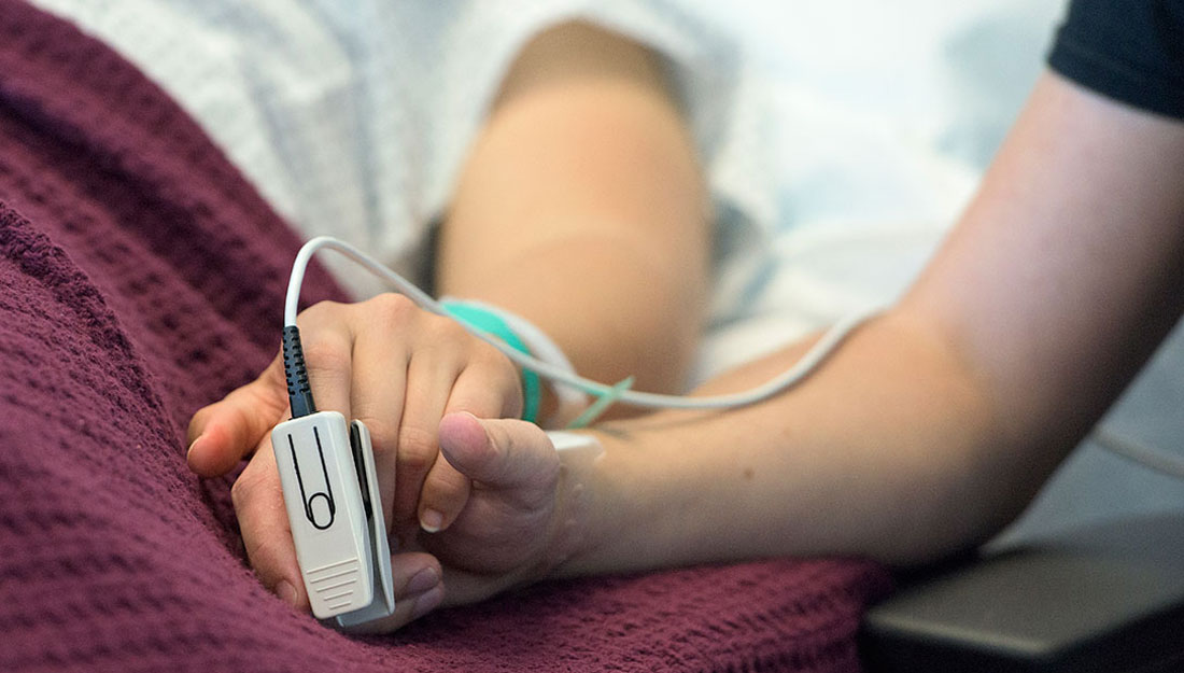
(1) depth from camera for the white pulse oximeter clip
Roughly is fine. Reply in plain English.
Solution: It's about 450 millimetres away.
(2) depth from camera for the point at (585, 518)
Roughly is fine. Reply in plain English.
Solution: It's about 534 millimetres away.
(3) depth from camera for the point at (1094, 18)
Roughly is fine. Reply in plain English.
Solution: It's about 614 millimetres away.
